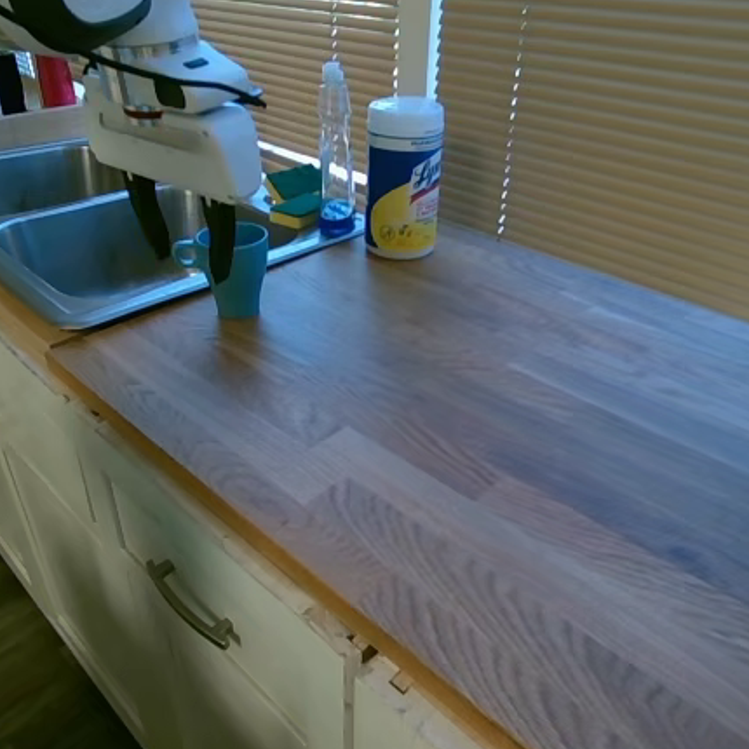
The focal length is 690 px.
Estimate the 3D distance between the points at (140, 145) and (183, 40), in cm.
11.1
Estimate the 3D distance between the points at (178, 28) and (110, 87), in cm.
7.5
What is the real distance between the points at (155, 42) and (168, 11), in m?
0.03
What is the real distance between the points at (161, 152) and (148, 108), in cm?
4.2
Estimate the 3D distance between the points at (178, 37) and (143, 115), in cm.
7.0
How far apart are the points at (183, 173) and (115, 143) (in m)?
0.09
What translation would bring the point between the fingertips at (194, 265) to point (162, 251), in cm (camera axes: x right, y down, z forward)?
-3.5, -1.6, 1.3
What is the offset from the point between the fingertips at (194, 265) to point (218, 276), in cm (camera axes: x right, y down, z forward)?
3.2, 1.5, -3.6
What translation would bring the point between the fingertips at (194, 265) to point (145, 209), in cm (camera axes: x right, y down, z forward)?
-4.4, -5.3, -1.8
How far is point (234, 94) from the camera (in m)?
0.55
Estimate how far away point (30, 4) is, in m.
0.43
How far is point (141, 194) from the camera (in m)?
0.67
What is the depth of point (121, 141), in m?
0.63
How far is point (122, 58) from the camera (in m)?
0.54
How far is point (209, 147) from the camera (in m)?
0.56
